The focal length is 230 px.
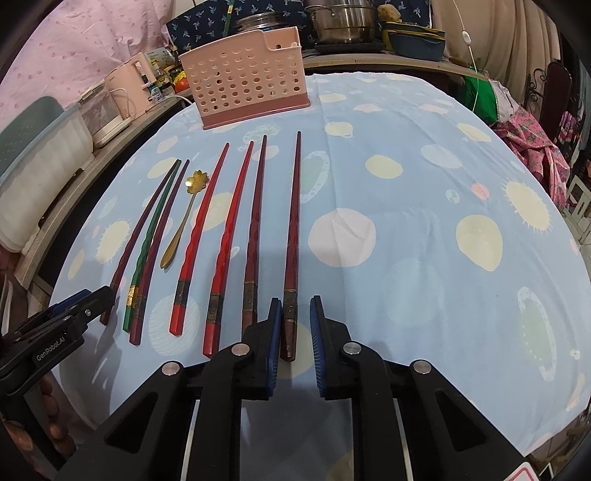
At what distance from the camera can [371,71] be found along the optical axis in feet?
1.79

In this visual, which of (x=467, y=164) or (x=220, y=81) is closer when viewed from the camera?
(x=467, y=164)

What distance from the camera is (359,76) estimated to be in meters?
0.42

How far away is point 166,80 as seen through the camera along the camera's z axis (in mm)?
748

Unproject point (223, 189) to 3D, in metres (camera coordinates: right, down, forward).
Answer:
(-0.071, -0.057, 0.210)

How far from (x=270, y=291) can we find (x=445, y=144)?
240mm

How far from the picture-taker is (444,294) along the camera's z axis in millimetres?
113

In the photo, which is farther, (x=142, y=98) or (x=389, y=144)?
(x=142, y=98)

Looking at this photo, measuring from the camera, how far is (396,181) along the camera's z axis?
0.17 metres

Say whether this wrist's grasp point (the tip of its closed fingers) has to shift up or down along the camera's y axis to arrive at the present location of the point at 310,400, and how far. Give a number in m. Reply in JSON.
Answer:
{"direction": "down", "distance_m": 0.039}

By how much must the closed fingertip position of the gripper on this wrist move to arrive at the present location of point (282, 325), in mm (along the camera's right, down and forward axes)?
(-9, 5, -9)

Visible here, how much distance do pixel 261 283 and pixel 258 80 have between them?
310 millimetres

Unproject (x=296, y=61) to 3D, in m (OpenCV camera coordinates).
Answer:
(-0.001, -0.280, 0.258)

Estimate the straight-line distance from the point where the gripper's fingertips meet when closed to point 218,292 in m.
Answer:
0.05

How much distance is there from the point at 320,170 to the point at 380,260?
104mm

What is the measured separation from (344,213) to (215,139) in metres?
0.24

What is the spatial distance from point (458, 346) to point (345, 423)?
0.238ft

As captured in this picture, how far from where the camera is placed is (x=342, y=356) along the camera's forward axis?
74mm

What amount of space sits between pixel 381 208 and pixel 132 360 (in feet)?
0.71

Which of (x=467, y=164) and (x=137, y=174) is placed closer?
(x=467, y=164)

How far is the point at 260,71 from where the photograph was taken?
0.26 metres

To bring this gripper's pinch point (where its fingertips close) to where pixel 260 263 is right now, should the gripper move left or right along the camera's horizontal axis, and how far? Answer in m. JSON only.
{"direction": "left", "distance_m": 0.025}

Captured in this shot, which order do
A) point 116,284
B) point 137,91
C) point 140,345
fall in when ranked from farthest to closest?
point 137,91, point 116,284, point 140,345

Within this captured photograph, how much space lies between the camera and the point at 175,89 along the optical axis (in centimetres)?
72.2

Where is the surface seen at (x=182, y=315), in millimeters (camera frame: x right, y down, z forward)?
(-77, 44, 135)

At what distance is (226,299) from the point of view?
138 millimetres

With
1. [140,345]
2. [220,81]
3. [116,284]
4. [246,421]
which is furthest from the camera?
[220,81]
